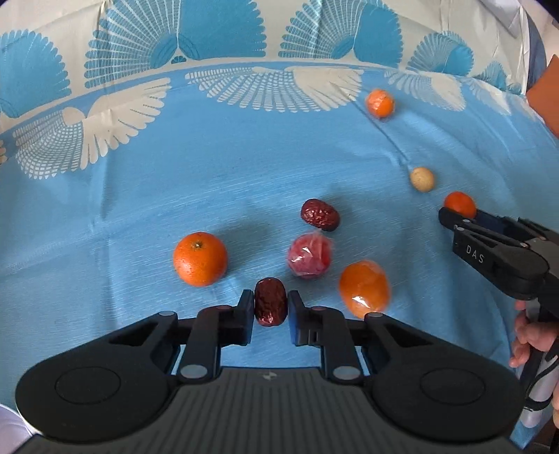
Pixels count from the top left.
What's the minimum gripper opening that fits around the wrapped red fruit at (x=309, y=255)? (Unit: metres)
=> 0.030 metres
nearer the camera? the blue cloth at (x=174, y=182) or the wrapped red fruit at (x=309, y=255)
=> the wrapped red fruit
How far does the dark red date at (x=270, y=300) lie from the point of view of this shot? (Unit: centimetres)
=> 13.7 centimetres
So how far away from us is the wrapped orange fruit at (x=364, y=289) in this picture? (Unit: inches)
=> 6.2 inches
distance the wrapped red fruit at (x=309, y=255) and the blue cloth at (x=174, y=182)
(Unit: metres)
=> 0.139 metres
